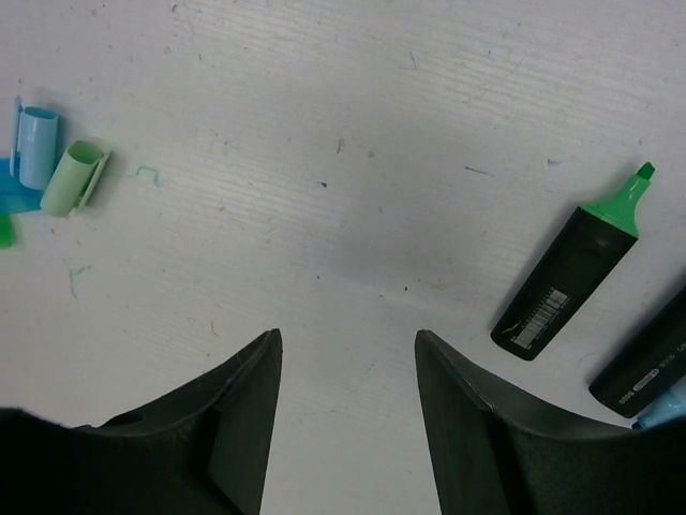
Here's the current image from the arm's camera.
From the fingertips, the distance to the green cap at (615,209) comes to twelve centimetres.
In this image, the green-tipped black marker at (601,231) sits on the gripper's right.
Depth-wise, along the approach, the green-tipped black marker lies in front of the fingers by four centimetres.
